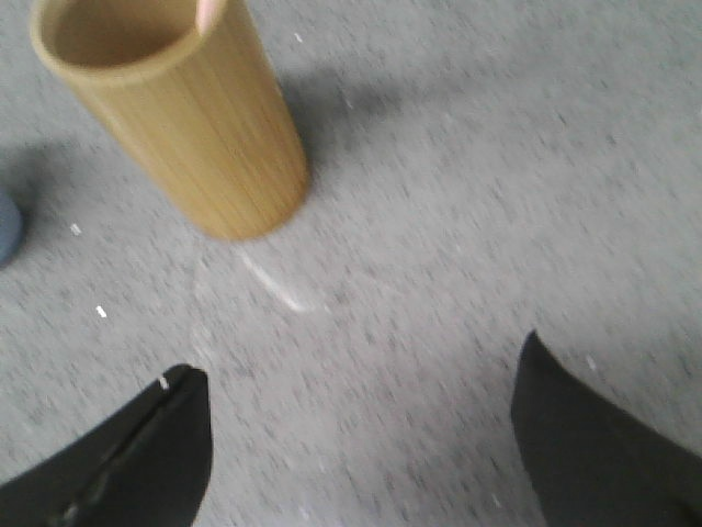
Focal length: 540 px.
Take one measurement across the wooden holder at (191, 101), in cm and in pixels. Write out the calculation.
Physical size ≈ 7.5 cm
Opposite edges: (123, 146), (253, 26)
Size in the image = √((253 - 123)² + (146 - 26)²) = 177 px
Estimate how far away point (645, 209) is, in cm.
27.9
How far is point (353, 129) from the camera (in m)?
0.332
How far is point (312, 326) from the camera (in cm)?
28.4
